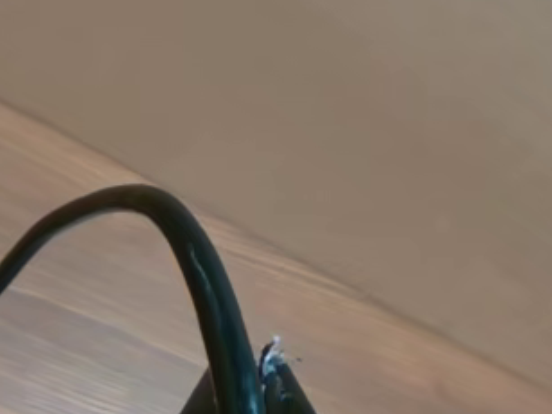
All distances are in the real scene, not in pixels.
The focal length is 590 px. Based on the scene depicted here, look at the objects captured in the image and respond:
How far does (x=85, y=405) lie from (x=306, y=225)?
280 mm

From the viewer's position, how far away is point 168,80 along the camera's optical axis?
50.7 centimetres

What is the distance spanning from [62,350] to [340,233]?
0.978 feet

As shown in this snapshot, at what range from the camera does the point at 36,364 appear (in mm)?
431

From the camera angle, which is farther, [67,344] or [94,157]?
[94,157]

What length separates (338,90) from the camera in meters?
0.498

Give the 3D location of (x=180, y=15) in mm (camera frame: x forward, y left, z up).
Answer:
(463, 77, 155)

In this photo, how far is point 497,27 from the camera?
44.5 centimetres

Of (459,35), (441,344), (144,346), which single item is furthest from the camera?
(441,344)

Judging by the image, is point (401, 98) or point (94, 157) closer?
point (401, 98)

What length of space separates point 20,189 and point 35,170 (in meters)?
0.027

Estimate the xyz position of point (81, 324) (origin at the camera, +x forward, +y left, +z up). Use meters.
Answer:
(0.469, 0.156, -0.094)

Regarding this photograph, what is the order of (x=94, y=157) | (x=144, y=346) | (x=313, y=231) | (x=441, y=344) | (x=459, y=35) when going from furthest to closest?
(x=441, y=344), (x=313, y=231), (x=94, y=157), (x=144, y=346), (x=459, y=35)

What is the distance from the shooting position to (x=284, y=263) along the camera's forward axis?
637 mm

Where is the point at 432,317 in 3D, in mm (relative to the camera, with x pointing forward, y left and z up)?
(700, -183, -129)

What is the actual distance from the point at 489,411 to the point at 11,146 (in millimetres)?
595

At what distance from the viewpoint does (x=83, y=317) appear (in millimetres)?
472

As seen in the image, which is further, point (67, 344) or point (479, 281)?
point (479, 281)

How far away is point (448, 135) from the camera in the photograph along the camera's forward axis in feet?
1.706

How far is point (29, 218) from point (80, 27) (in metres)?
0.167

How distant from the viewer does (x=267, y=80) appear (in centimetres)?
49.7

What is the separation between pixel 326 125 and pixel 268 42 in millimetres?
95

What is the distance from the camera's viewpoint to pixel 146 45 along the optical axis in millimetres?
486
